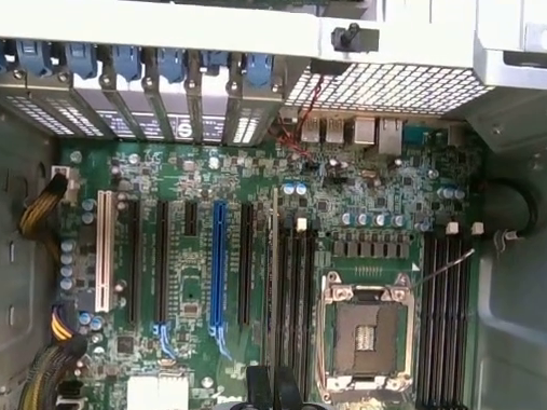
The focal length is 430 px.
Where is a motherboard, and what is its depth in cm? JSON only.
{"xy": [215, 261], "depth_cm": 31.2}
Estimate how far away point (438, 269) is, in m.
0.33
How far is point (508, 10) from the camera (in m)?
0.35
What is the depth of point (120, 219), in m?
0.31
